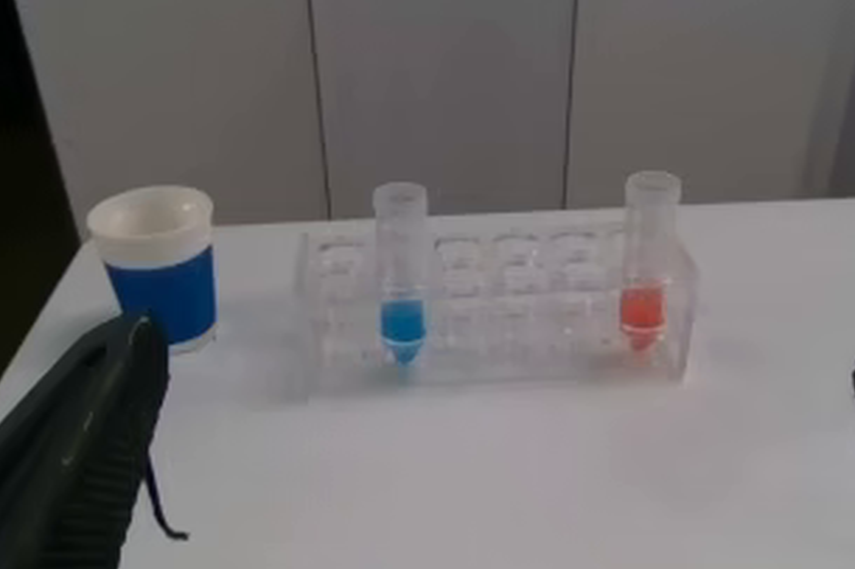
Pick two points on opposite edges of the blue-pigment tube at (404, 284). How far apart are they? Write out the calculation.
True size ~ 10.7 cm
Edge pixels: (399, 183), (408, 362)
Size in the image = sqrt((408 - 399)**2 + (362 - 183)**2) = 179 px
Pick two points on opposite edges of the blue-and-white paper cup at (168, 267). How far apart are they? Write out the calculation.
True size ~ 6.3 cm
Edge pixels: (106, 270), (210, 266)
Size in the image = sqrt((210 - 106)**2 + (270 - 266)**2) = 104 px
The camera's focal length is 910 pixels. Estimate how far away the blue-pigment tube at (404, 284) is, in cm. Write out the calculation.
Depth = focal length * true size / size in the image = 910 * 10.7 / 179 = 54.4 cm
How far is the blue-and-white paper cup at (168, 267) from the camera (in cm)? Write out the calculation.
Depth = focal length * true size / size in the image = 910 * 6.3 / 104 = 55.1 cm
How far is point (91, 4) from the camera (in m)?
1.235
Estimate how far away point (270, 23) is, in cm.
134.4
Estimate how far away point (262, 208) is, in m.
1.501
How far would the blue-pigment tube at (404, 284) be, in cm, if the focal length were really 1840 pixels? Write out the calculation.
Depth = focal length * true size / size in the image = 1840 * 10.7 / 179 = 110.0 cm
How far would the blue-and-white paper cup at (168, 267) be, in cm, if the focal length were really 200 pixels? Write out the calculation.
Depth = focal length * true size / size in the image = 200 * 6.3 / 104 = 12.1 cm
